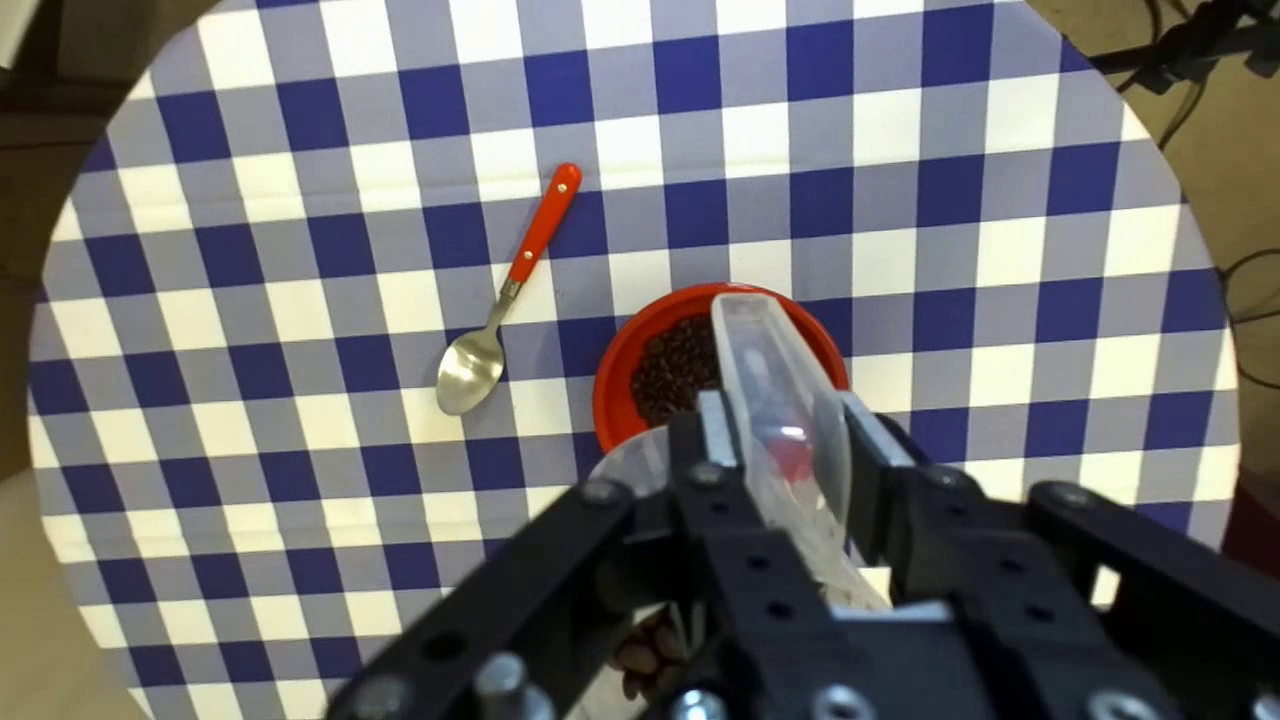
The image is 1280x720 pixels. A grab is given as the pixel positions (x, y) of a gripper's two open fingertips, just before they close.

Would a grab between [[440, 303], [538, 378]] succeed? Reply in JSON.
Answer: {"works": false, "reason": "slips"}

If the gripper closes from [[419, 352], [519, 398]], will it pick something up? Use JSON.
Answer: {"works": true}

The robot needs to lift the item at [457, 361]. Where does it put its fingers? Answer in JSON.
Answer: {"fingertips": [[431, 354], [506, 394]]}

